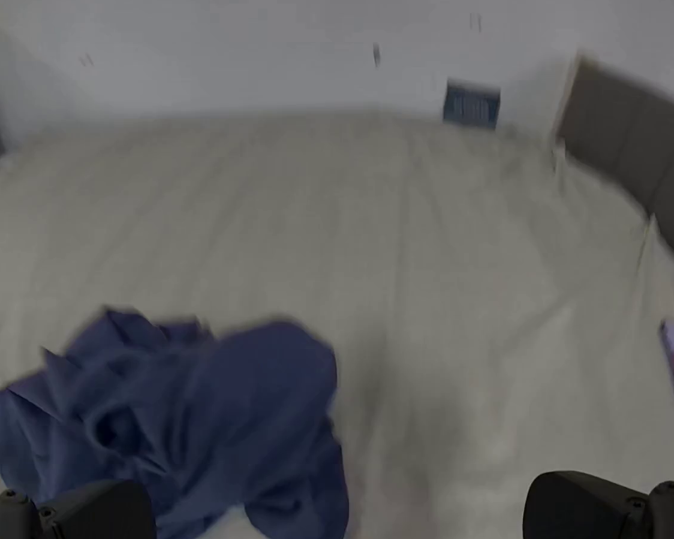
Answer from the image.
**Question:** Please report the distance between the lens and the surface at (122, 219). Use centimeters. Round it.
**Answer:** 43 cm.

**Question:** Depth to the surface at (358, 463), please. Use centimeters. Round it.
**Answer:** 22 cm.

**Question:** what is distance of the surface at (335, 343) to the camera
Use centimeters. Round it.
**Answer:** 30 cm.

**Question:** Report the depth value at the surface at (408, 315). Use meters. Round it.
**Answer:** 0.32 m.

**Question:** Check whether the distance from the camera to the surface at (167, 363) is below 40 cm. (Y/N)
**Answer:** Y.

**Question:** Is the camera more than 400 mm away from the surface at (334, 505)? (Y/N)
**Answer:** N.

